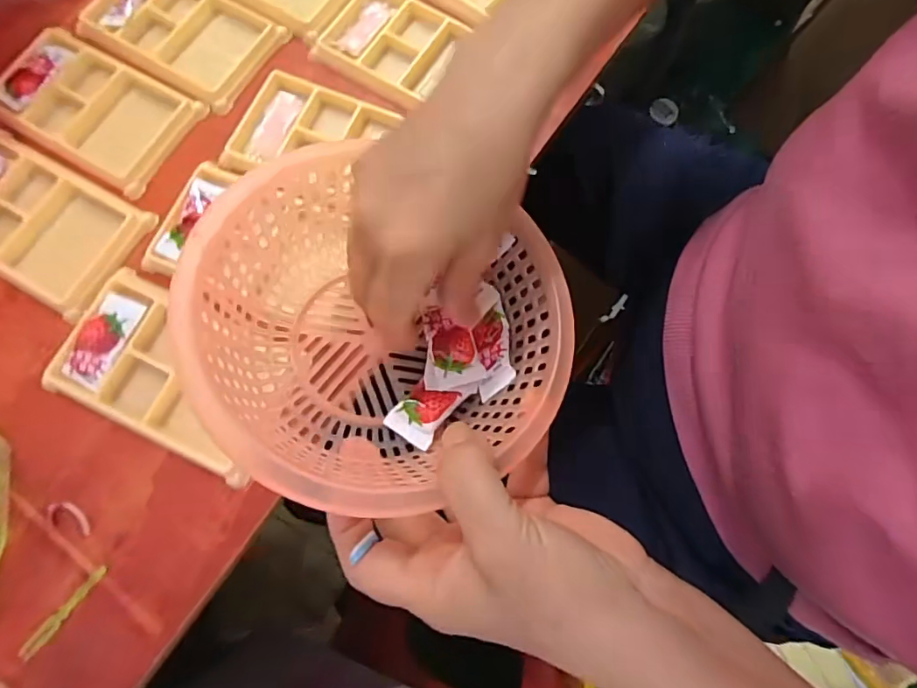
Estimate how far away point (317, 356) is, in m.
0.201
